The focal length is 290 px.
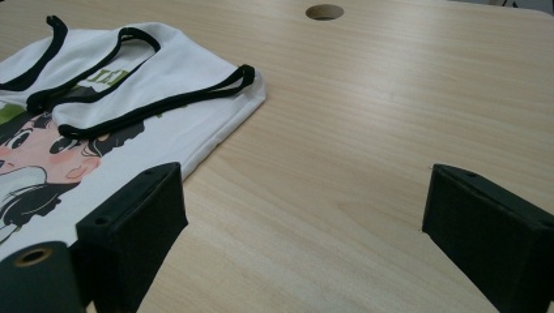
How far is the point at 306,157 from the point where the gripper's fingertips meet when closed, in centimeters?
10.4

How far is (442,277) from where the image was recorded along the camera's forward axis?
155 mm

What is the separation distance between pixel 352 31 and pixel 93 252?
34.4cm

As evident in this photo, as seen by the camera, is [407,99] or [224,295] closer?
[224,295]

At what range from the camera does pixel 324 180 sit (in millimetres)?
200

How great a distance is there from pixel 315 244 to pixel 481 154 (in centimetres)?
14.1

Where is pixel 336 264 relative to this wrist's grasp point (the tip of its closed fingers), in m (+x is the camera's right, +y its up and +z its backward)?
(0.026, -0.056, -0.051)

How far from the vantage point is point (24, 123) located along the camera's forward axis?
0.264 metres

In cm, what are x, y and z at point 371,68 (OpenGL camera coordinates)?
(9.4, 8.8, -28.1)

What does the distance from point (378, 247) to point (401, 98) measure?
0.142 m

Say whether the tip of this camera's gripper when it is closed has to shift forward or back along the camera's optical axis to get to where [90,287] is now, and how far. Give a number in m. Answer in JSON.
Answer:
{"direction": "back", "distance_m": 0.050}

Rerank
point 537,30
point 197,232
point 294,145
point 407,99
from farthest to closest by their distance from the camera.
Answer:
point 537,30 → point 407,99 → point 294,145 → point 197,232

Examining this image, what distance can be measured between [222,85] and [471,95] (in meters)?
0.220

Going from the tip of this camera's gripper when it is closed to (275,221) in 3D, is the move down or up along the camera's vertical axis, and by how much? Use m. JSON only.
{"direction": "down", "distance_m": 0.035}

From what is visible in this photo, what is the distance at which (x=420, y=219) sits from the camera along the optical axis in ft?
0.579

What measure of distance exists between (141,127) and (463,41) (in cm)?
33.7

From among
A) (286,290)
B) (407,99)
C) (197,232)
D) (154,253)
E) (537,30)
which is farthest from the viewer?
(537,30)

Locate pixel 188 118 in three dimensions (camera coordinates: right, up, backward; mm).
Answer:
(-77, 34, -251)

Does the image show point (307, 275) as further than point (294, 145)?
No

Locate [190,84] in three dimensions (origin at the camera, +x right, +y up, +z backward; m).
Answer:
(-0.085, 0.072, -0.281)

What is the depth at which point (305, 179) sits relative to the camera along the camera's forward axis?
0.203m

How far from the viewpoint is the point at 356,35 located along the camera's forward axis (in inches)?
12.84

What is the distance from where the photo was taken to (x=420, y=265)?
160 mm

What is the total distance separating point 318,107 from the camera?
9.86 inches

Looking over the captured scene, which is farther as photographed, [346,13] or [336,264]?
[346,13]

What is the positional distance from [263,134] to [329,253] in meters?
0.109

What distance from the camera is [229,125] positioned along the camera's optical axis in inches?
9.39
